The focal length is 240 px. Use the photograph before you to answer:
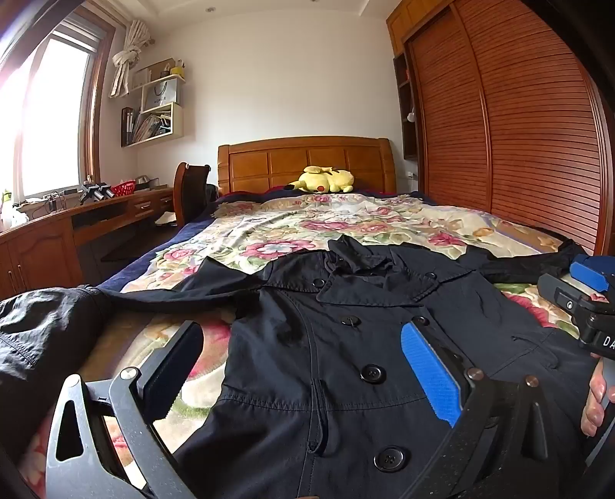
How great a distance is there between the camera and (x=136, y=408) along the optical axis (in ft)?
0.153

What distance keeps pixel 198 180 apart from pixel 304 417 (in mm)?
1394

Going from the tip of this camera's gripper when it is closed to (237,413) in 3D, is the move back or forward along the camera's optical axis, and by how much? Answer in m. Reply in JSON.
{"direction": "forward", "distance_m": 0.038}

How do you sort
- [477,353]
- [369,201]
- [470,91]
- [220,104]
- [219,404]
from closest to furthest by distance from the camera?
1. [219,404]
2. [477,353]
3. [470,91]
4. [369,201]
5. [220,104]

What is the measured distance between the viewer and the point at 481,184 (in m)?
0.917

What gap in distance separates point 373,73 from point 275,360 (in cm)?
224.5

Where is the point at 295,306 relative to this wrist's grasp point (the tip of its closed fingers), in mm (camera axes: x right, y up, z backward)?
(-9, -37, -216)

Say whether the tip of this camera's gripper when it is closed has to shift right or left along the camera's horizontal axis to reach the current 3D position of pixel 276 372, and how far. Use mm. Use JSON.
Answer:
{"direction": "left", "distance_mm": 25}

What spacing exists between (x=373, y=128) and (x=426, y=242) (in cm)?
151.6

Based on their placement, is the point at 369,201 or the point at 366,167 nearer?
the point at 369,201

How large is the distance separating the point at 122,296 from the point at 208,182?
5.563 ft

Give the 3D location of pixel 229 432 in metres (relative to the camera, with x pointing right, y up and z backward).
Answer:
(-0.056, -0.136, -0.143)

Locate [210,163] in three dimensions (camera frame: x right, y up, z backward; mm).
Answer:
(-759, 783, -1755)

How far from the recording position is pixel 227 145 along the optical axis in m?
1.682

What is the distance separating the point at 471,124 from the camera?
869 mm

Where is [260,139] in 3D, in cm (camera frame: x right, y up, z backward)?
(-33.2, 94.8, -171.8)

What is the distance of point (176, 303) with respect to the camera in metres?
0.313

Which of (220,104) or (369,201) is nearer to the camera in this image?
(369,201)

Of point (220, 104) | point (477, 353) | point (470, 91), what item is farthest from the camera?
point (220, 104)

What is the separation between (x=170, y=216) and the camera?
1.394m

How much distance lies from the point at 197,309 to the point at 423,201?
1456 millimetres

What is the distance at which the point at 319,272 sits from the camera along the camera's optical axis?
0.454 meters

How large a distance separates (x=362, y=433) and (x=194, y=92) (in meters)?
2.296

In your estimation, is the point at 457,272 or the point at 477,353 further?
the point at 457,272

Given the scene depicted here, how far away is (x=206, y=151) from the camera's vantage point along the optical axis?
1722 mm

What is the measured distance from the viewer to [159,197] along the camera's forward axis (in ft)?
4.953

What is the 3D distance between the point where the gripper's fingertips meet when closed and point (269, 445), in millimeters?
114
